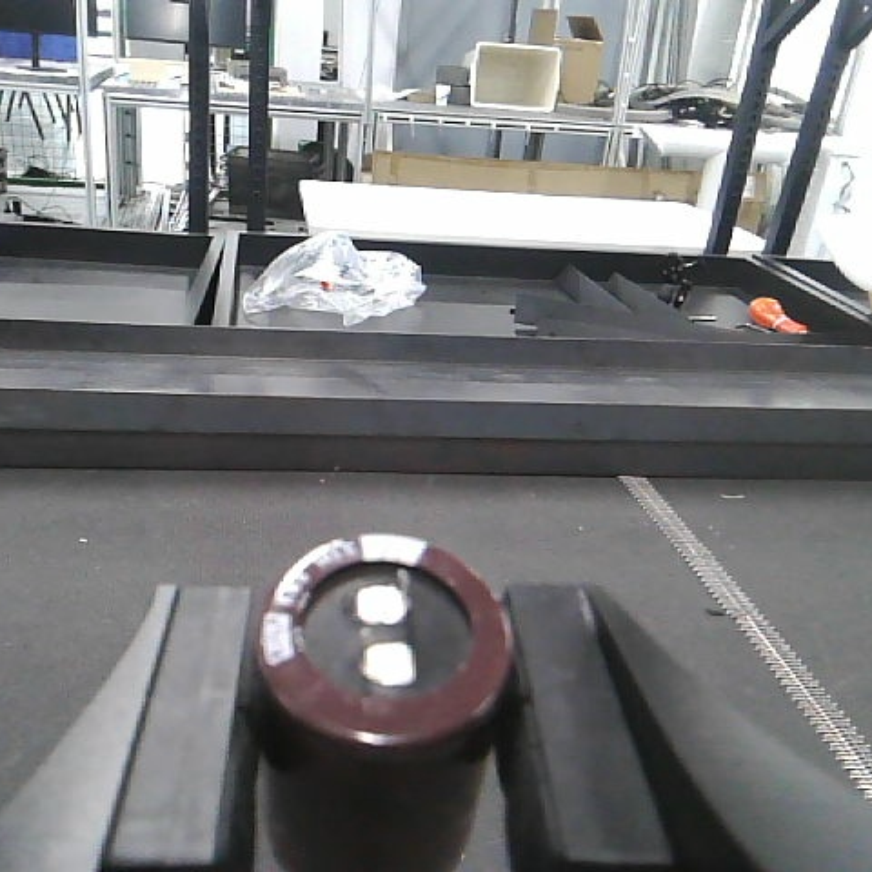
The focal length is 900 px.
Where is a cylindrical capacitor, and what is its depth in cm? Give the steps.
Position in the image: (384, 653)
Endpoints: (266, 703), (496, 703)
Apparent span = 496 − 266 = 230 px
True span ≈ 2.3 cm
Distance = focal length × true span / apparent span = 900 × 2.3 / 230 = 9.0 cm
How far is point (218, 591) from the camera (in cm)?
10.9
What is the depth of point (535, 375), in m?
1.065
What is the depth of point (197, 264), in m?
1.718
